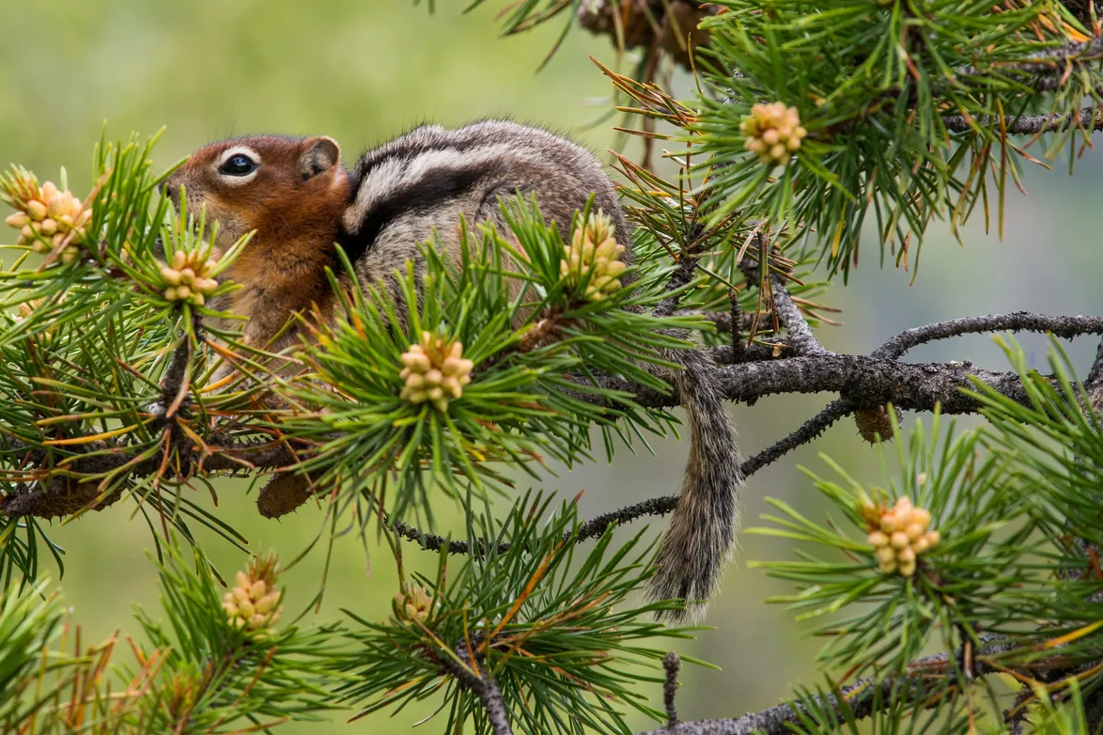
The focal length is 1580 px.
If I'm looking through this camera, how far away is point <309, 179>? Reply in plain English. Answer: Approximately 0.681 meters.
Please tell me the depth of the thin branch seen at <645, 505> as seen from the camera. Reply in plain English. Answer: Estimated at 0.541 meters.
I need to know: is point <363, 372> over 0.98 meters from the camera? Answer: No.
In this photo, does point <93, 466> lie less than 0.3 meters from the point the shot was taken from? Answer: No.
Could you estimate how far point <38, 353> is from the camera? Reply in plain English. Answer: Point <38, 353> sits about 0.463 meters away.
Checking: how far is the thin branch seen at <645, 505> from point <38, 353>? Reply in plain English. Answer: Best guess: 0.209 meters.
